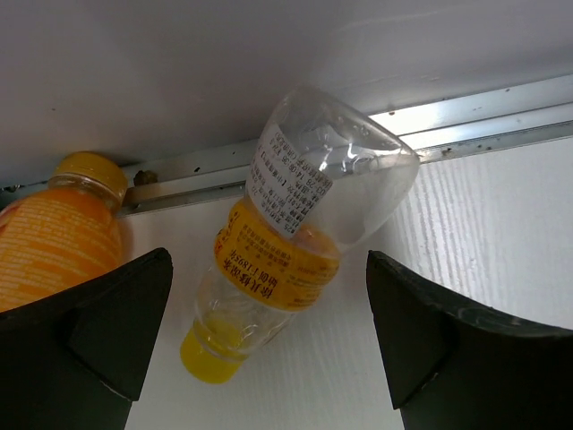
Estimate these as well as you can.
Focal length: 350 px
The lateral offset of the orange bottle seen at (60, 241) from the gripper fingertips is 10 cm to the left.
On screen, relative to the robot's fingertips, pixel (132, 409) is lower.
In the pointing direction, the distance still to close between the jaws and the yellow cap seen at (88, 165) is 6 cm.
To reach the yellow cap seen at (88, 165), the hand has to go left.
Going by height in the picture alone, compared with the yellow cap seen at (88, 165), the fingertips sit lower.
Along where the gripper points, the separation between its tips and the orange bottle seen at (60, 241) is 1 cm.
